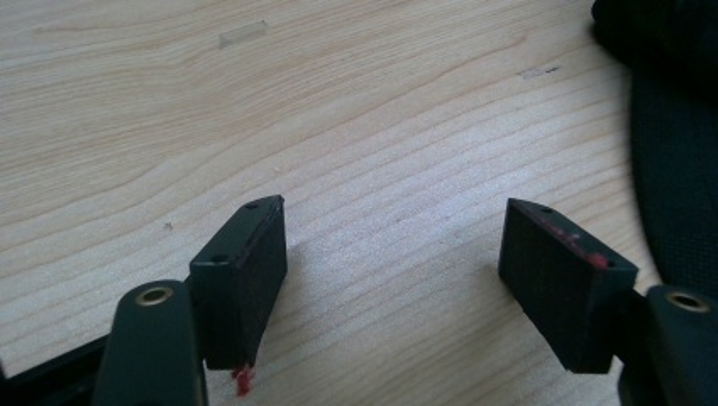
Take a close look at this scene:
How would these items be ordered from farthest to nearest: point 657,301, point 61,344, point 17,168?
point 17,168 > point 61,344 > point 657,301

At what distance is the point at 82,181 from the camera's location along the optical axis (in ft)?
0.403

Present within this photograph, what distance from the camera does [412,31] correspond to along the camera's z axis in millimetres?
163

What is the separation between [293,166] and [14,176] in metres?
0.094

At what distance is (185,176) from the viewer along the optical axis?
124 mm

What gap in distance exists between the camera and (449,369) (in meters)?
0.096

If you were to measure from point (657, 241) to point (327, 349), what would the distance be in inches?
4.15

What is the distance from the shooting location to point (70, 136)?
13.2 cm

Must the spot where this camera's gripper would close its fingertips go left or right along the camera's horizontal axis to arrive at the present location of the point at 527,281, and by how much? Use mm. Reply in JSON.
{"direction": "right", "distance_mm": 29}

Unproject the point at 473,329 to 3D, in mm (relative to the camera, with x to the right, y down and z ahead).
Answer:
(31, 35, 101)

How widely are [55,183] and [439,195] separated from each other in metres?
0.129

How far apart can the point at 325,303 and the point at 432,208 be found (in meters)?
0.045

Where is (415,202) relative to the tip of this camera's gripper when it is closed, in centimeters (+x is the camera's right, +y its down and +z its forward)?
(0.9, -0.8, 0.7)

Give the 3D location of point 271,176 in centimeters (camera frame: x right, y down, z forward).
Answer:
(-3.0, -0.9, 12.5)

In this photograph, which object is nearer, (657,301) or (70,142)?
(657,301)

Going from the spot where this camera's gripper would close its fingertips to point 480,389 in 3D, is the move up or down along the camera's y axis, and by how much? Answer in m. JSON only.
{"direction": "down", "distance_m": 0.040}

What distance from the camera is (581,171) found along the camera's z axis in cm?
12.6

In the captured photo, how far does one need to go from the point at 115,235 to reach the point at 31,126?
0.207ft

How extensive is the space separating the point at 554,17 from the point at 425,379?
0.550ft

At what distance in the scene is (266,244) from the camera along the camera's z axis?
0.257ft

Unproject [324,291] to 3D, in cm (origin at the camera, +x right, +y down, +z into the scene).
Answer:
(-1.0, 2.5, 10.6)

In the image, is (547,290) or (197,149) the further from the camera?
(197,149)

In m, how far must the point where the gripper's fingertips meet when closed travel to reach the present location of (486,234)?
0.030

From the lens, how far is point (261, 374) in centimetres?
9.5

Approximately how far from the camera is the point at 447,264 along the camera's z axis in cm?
11.0

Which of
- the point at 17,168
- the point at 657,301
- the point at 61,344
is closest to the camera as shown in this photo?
the point at 657,301

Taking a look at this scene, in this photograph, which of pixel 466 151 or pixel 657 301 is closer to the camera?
pixel 657 301
